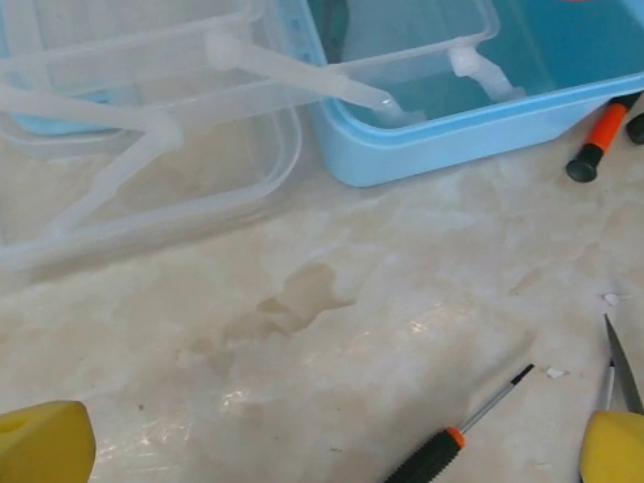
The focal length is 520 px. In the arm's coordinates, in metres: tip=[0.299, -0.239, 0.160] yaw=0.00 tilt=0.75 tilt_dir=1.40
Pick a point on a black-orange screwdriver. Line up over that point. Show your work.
Black-orange screwdriver: at (425, 464)
Where the gripper would land: (288, 409)
Error right in the picture ≈ 0.060 m
Error up in the picture ≈ -0.022 m
Picture right, in the arm's axes = (cos(yaw), sin(yaw)) = (cos(0.00), sin(0.00)) = (1.000, 0.000)
Picture up, in the arm's axes = (-sin(yaw), cos(yaw)) = (0.000, 1.000)
Move = error right × picture right + error up × picture up = 0.060 × (1.000, 0.000) + (-0.022) × (0.000, 1.000) = (0.060, -0.022) m
Target = tip + move = (0.299, -0.239) + (0.060, -0.022) = (0.359, -0.261) m
Distance to move = √(0.060² + (-0.022)²) = 0.064 m
Lined up before the move (within 0.02 m)? 0.064 ≥ 0.02, so no
